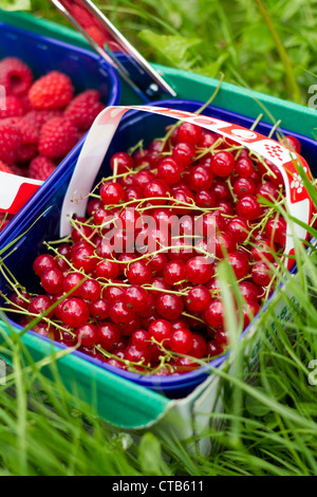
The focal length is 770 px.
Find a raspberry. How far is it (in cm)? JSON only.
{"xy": [51, 91], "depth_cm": 37.5}
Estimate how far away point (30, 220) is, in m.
0.316
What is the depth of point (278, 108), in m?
0.344
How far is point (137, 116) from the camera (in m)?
0.357
